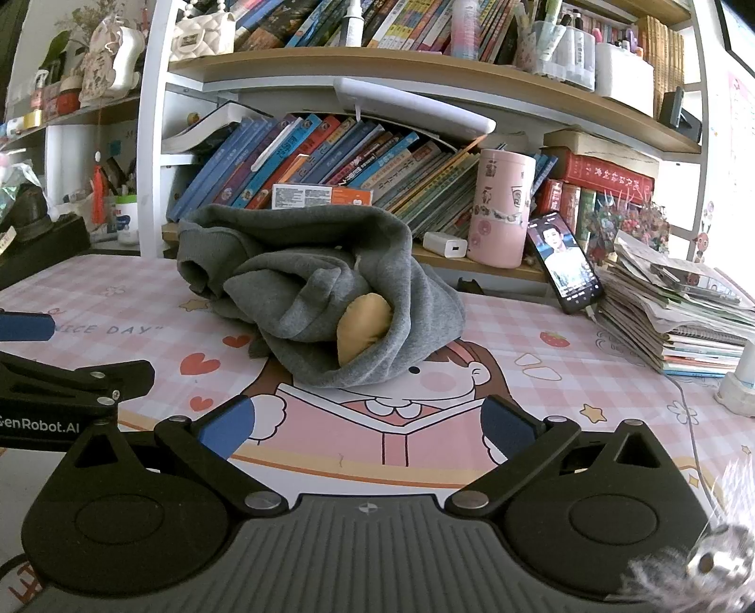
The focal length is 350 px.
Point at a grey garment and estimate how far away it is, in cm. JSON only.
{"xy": [273, 271], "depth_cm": 28.0}
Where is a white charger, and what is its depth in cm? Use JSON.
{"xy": [447, 245], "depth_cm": 48.2}
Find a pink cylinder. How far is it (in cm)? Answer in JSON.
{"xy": [504, 173], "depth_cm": 42.4}
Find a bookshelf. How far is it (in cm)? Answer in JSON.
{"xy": [245, 69], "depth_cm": 44.7}
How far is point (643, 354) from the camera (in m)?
0.331
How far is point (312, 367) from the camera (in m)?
0.244
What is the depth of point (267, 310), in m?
0.245
